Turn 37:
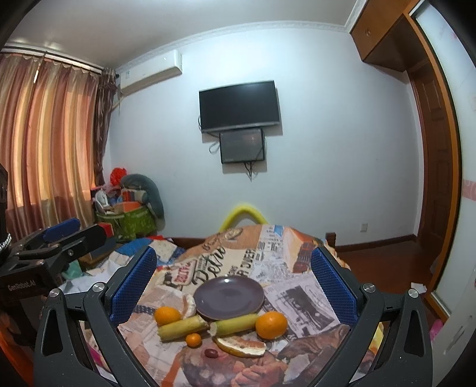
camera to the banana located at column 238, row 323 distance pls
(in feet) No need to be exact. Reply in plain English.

From where the picture was taken, the banana located at column 238, row 323 is about 1 ft away.

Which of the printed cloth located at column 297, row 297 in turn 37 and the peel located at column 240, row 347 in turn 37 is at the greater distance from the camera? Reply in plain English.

Of the printed cloth located at column 297, row 297 in turn 37 and the peel located at column 240, row 347 in turn 37, the one farther from the camera is the printed cloth.

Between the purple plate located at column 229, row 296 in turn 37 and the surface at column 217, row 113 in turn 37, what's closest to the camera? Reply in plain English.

Between the purple plate located at column 229, row 296 in turn 37 and the surface at column 217, row 113 in turn 37, the lens is nearest to the purple plate located at column 229, row 296 in turn 37.

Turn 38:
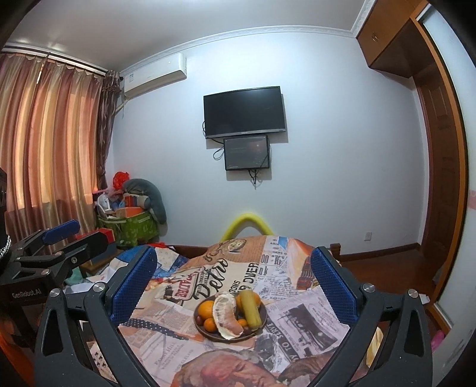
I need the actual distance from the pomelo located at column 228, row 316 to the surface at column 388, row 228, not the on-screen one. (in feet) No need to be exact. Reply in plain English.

The pomelo located at column 228, row 316 and the surface at column 388, row 228 sit about 7 ft from each other.

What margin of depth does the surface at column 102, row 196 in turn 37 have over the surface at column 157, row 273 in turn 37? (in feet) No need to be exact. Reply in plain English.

Along the optical axis, the surface at column 102, row 196 in turn 37 is offset behind the surface at column 157, row 273 in turn 37 by 4 ft.

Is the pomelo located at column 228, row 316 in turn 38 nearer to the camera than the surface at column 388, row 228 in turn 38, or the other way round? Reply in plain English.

Between the surface at column 388, row 228 in turn 38 and the pomelo located at column 228, row 316 in turn 38, the one more in the foreground is the pomelo located at column 228, row 316 in turn 38.

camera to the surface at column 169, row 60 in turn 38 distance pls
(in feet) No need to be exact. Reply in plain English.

The camera is separated from the surface at column 169, row 60 in turn 38 by 5 ft.

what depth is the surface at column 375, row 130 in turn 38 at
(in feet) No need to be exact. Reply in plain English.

The surface at column 375, row 130 in turn 38 has a depth from the camera of 4 ft.

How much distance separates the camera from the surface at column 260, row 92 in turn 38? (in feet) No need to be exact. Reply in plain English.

Looking through the camera, the surface at column 260, row 92 in turn 38 is about 5 ft away.

